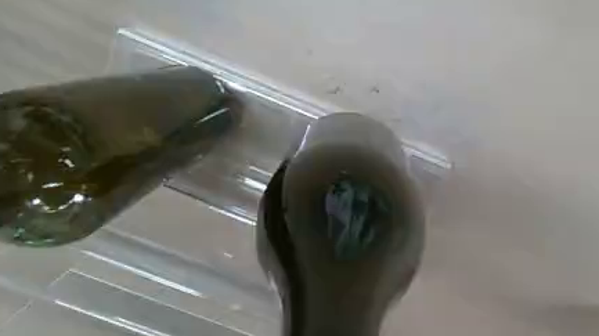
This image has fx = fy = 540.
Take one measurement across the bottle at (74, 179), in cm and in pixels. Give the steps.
True size: about 7.1 cm
Opposite edges: (60, 85), (84, 236)
Size in the image = sqrt((84 - 60)^2 + (236 - 85)^2) = 153 px
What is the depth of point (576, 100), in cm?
45.3
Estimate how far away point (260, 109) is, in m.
0.459
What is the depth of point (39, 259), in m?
0.508
